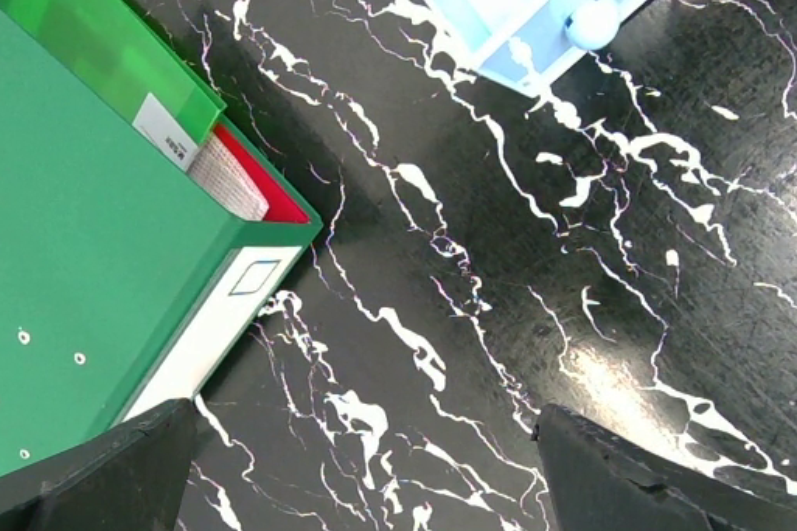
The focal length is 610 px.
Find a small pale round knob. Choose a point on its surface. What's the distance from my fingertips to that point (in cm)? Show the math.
Where the fingertips would meet: at (365, 413), depth ≈ 14.9 cm
Small pale round knob: at (594, 25), depth ≈ 21.3 cm
Forward = object depth - fingertip depth = 21.3 - 14.9 = 6.4 cm
Right of the fingertips ≈ 8.0 cm
Down from the fingertips ≈ -12.9 cm
Straight-line distance = √(forward² + right² + down²) = √(6.4² + 8.0² + (-12.9)²) = 16.5 cm
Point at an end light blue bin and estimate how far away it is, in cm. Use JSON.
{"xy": [476, 10], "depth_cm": 26.8}
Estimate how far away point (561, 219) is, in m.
0.271
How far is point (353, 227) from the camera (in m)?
0.319
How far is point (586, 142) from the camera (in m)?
0.262
